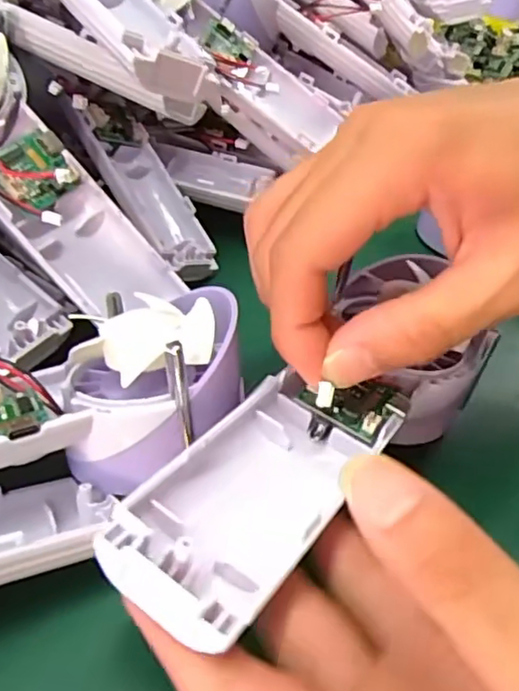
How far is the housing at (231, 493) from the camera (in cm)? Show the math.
Edge pixels: (389, 382), (180, 643)
Physical size ≈ 9.4 cm
Apparent size = √((389 − 180)² + (643 − 382)²) = 334 px
Focal length ≈ 610 px
Depth = focal length × physical size / apparent size = 610 × 9.4 / 334 = 17.2 cm
